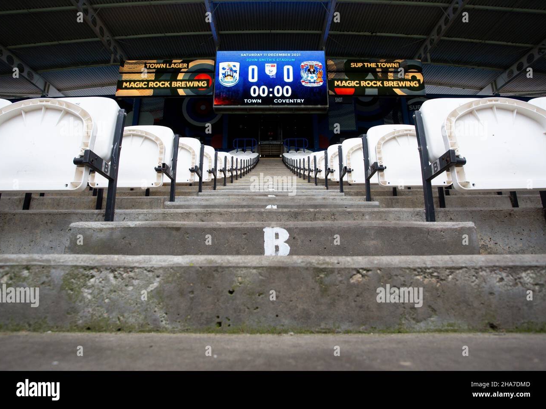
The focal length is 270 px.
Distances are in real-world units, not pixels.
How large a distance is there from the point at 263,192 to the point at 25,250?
233cm

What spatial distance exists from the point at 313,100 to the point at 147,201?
710 cm

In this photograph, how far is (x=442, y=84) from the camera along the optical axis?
13901 millimetres

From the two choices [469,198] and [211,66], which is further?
[211,66]

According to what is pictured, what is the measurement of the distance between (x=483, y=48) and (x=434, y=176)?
1398cm

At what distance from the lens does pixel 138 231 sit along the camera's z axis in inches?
52.7

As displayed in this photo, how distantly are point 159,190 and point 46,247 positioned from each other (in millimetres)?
1778

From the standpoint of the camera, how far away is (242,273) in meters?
0.93

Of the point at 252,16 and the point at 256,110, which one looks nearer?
the point at 256,110

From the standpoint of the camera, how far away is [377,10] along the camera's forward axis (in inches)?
386

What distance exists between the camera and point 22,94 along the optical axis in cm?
1337

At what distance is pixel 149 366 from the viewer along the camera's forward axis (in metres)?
0.67

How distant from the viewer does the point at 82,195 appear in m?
3.02

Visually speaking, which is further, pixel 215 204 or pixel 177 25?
pixel 177 25

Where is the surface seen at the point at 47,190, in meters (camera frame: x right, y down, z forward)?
(-1.21, -0.08, 1.43)

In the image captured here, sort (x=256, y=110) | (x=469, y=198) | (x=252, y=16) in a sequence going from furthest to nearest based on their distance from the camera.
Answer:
(x=252, y=16), (x=256, y=110), (x=469, y=198)

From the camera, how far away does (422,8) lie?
31.6 ft

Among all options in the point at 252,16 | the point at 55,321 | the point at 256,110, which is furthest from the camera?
the point at 252,16

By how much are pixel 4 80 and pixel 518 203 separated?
59.3 ft

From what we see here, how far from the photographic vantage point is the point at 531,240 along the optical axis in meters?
1.55

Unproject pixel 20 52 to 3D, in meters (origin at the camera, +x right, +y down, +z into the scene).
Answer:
(-10.25, -6.16, 10.85)

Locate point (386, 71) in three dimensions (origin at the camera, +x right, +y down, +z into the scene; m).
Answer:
(4.08, -4.80, 9.60)

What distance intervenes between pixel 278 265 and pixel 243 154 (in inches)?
493
